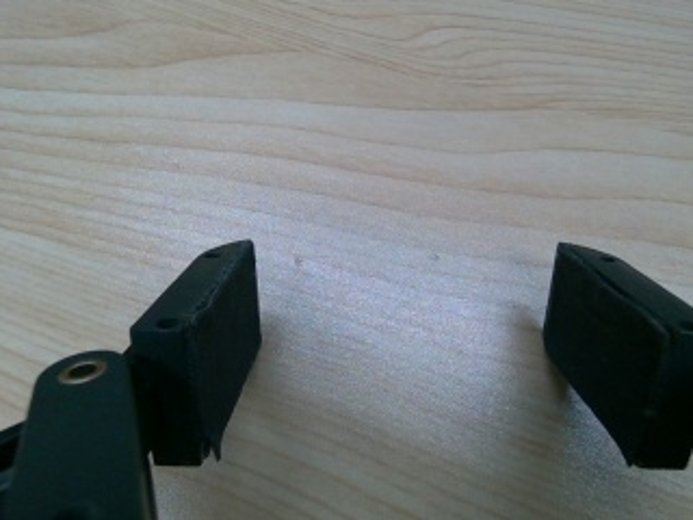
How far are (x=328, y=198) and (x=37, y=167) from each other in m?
0.081

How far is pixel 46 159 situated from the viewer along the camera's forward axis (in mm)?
133

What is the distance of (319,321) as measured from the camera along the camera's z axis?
107mm

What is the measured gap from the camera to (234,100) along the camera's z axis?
14.2 cm

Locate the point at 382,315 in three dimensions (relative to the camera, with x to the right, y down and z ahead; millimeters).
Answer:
(8, 13, 107)

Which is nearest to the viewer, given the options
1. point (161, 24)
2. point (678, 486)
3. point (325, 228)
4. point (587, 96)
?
point (678, 486)

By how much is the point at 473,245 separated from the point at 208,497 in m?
0.079

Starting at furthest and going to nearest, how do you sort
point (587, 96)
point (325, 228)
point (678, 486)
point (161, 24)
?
point (161, 24) > point (587, 96) > point (325, 228) > point (678, 486)

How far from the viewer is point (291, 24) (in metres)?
0.159

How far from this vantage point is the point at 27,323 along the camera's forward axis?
109 mm

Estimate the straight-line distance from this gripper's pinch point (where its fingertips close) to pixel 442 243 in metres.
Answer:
0.015

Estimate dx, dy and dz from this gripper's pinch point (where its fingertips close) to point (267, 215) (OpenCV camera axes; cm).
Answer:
(-3.3, -1.8, 1.0)

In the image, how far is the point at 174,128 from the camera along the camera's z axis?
137mm

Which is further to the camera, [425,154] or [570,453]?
[425,154]

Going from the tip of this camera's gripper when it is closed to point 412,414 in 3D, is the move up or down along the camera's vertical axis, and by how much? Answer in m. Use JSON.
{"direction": "down", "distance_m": 0.025}

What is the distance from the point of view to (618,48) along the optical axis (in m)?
0.149

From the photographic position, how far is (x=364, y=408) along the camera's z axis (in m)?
0.097

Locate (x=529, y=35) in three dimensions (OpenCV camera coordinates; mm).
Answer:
(61, -75, 153)

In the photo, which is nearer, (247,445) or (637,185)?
(247,445)

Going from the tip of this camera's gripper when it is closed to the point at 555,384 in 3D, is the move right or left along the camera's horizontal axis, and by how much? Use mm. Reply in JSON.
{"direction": "right", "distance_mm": 31}

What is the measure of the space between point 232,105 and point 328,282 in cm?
6.6

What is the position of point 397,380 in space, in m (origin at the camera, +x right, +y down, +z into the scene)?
(0.011, 0.026, 0.100)

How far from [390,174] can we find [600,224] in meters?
0.056

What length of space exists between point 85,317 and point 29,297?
15 mm

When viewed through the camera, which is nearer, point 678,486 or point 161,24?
point 678,486

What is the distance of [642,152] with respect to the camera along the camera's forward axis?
5.04 inches

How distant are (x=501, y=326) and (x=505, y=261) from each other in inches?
0.67
